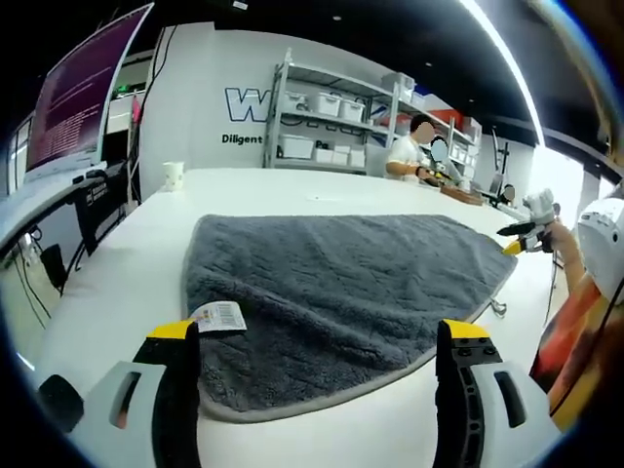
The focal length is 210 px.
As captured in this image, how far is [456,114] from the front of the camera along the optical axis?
3.74 meters

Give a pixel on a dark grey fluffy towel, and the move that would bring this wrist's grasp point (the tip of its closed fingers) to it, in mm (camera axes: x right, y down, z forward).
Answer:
[341, 288], offset (30, 9, 93)

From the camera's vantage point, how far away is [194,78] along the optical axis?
1676 millimetres

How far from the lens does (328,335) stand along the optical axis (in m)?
0.15

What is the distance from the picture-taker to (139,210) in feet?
1.15

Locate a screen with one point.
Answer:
(83, 93)

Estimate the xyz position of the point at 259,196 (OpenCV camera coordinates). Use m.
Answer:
(-0.149, -0.098, 0.527)

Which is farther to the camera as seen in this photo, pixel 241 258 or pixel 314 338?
pixel 241 258

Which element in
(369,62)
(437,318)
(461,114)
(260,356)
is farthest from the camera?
(461,114)

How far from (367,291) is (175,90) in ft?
9.52

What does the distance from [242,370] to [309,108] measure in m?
2.49

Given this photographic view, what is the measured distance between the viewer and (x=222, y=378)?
102 mm

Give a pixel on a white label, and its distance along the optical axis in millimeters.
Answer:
(218, 316), 146 millimeters

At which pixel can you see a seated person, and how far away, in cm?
(409,156), 155.3 cm

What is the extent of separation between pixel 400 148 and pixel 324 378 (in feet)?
5.88

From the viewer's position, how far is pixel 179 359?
62mm

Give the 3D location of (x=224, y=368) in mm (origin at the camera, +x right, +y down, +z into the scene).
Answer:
(-63, 93, 110)

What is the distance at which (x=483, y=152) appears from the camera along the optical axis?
4.16 m

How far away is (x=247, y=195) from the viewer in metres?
0.53

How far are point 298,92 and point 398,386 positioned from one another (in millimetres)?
3014

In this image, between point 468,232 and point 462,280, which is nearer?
point 462,280

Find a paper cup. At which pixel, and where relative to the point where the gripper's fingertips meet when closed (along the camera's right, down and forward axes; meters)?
[175,175], offset (-0.409, -0.218, 0.360)

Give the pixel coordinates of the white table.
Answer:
(108, 283)
